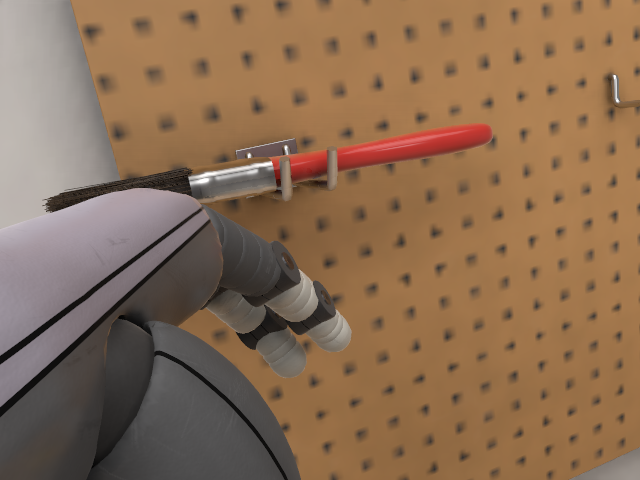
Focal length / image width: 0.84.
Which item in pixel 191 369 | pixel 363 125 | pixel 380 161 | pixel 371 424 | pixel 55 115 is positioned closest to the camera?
pixel 191 369

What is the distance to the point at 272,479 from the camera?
0.080 m

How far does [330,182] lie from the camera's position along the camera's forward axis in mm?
246

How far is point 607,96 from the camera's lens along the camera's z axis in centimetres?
38.3

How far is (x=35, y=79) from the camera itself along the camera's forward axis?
0.287 meters

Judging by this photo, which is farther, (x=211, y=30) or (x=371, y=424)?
(x=371, y=424)

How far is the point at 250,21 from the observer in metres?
0.295

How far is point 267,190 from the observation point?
0.792 ft

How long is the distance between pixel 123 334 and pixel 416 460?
0.363 meters

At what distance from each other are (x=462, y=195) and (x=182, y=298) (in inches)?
11.42

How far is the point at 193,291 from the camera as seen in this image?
10.4 centimetres

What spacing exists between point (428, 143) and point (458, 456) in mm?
254

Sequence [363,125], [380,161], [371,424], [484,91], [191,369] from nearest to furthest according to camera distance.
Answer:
[191,369]
[380,161]
[363,125]
[484,91]
[371,424]

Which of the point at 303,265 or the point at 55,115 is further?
the point at 303,265

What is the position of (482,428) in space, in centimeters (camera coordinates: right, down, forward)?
(12.3, 14.3, 40.7)

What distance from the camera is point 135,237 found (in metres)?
0.091

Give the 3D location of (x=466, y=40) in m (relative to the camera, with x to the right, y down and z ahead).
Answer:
(0.092, -0.126, 0.339)

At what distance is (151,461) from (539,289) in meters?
0.376

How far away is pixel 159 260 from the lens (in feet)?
0.306

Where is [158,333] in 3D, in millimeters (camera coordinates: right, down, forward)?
(-24, 14, 79)

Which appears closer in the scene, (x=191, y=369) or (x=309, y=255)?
(x=191, y=369)

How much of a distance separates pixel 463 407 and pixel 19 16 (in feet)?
1.227

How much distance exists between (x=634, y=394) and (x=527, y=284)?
0.161m
